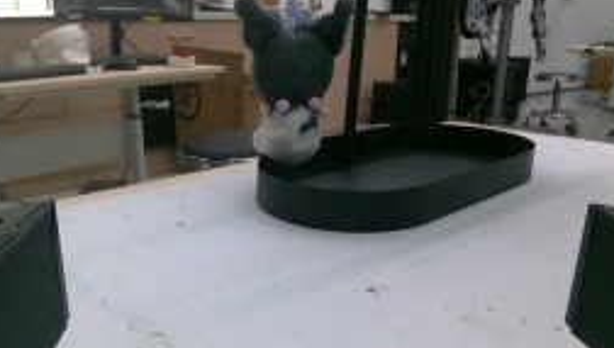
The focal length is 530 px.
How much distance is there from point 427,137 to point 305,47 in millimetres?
239

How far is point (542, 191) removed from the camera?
480mm

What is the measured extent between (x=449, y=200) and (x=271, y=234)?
0.14 metres

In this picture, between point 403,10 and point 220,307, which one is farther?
point 403,10

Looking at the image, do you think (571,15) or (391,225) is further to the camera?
(571,15)

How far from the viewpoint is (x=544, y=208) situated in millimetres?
431

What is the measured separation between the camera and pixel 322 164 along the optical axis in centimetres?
51.0

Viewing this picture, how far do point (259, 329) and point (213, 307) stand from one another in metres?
0.03

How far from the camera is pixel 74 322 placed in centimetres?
24.4

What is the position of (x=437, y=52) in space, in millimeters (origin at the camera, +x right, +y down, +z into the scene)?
(409, -385, 1733)

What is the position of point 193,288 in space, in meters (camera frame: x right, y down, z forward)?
(-0.062, 0.063, 0.283)

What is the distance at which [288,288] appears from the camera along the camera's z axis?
0.941 ft

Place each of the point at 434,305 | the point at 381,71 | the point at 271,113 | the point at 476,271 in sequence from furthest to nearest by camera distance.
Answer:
the point at 381,71
the point at 271,113
the point at 476,271
the point at 434,305

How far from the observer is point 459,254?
0.34 metres

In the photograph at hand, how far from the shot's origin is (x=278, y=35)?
40.7 cm

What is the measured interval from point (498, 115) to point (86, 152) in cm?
268.8

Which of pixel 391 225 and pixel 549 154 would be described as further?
pixel 549 154

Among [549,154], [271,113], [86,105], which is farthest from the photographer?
[86,105]

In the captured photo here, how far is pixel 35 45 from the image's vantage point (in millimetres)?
1724

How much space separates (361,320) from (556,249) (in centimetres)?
16.5

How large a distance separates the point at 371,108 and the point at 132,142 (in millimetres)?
1786

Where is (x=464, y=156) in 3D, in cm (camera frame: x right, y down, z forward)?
(16.7, -1.8, 58.2)

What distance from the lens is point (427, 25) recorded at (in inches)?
68.01
